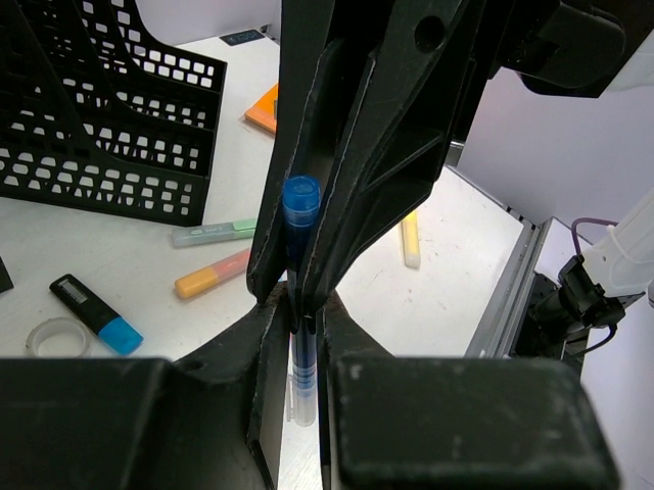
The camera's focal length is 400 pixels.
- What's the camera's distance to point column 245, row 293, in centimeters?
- 47.5cm
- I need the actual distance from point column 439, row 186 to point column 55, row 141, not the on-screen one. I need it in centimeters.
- 59.8cm
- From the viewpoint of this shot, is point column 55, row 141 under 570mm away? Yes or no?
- yes
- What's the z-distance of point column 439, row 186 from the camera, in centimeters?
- 74.3cm
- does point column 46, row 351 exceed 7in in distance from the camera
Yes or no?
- yes
